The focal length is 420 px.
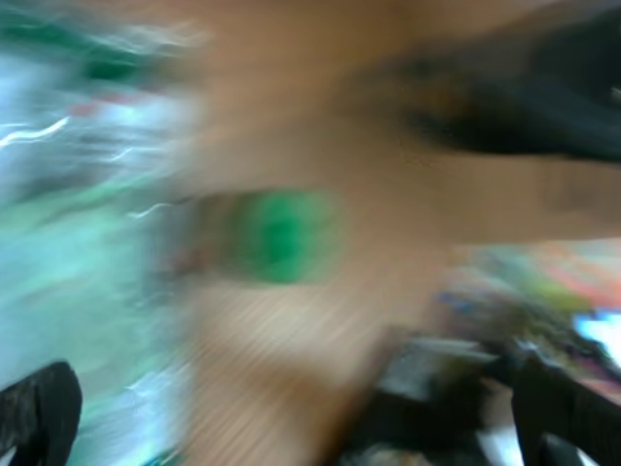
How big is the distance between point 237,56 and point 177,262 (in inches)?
6.83

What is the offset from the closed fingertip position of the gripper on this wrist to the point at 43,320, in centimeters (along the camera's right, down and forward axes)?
(-12.9, 0.9, 10.8)

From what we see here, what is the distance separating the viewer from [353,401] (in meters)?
0.482

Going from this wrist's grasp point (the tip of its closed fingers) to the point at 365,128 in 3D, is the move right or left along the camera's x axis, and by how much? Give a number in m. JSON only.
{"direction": "right", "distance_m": 0.068}

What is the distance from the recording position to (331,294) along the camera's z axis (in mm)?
446

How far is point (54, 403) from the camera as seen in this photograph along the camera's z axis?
8.4 centimetres

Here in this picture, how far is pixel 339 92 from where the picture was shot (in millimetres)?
455

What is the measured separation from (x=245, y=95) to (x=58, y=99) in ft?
0.528

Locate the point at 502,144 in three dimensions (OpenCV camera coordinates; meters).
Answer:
(0.107, -0.049, 0.236)

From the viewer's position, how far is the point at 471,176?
798 mm

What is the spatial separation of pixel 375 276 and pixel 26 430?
46.6cm

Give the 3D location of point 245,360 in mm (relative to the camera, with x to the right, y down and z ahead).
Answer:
(-54, 105, 345)

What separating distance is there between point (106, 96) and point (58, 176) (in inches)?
1.99

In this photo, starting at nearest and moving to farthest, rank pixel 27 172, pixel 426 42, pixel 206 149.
pixel 27 172 < pixel 206 149 < pixel 426 42

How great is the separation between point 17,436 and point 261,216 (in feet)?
0.662

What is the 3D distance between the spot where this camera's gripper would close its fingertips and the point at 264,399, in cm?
29.3

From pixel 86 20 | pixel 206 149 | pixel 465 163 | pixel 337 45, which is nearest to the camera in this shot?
pixel 86 20

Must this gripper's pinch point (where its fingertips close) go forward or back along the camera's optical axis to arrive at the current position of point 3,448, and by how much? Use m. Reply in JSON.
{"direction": "back", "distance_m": 0.025}

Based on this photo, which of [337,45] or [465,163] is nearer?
[337,45]

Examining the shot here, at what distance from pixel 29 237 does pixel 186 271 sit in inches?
4.42

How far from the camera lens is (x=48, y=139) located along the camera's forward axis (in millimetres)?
208

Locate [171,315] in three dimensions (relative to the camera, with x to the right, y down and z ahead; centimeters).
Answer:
(-9.5, 5.6, 28.3)

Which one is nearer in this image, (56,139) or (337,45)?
(56,139)

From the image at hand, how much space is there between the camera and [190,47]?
30.0 centimetres

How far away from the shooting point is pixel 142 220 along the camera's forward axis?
254mm

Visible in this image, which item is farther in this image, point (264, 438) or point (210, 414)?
point (264, 438)

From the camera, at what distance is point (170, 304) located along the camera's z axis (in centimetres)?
28.1
